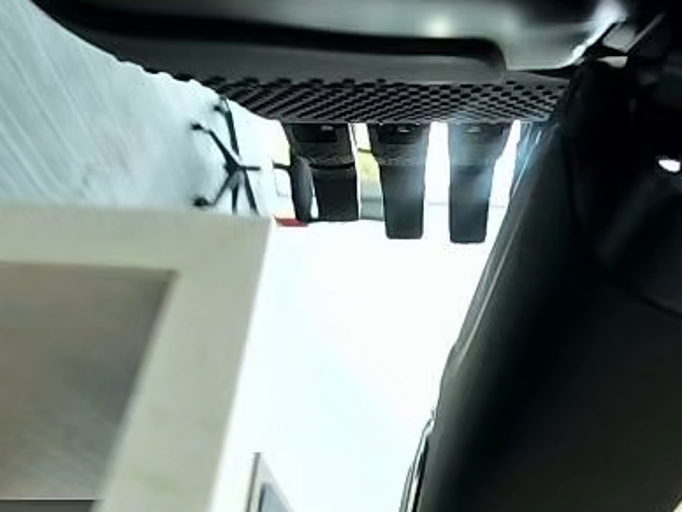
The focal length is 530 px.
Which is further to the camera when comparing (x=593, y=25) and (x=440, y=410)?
(x=440, y=410)

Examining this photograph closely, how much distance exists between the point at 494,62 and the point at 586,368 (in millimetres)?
41

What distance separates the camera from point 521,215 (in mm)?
61

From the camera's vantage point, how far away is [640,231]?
0.050 meters

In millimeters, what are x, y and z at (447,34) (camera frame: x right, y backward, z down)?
(12, -60, -26)

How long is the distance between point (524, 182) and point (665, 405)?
0.032 m

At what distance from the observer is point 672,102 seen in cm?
4.9

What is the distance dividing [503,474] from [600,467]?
0.013 m

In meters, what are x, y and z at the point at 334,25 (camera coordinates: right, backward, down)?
(-0.001, -0.063, -0.028)

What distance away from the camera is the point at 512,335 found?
0.064 m

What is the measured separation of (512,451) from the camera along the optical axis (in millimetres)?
70

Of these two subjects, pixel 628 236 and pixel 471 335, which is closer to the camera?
pixel 628 236

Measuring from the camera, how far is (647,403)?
0.195ft

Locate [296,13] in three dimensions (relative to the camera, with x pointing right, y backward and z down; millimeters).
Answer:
(-5, -61, -28)

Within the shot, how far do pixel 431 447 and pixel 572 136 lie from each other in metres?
0.056

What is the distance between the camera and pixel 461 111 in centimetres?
9.7

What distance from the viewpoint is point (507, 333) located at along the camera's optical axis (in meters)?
0.065

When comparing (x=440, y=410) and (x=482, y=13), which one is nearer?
(x=482, y=13)

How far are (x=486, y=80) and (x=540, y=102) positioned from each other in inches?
0.55

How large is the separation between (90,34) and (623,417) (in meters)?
0.083

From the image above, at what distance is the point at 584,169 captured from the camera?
0.053 metres
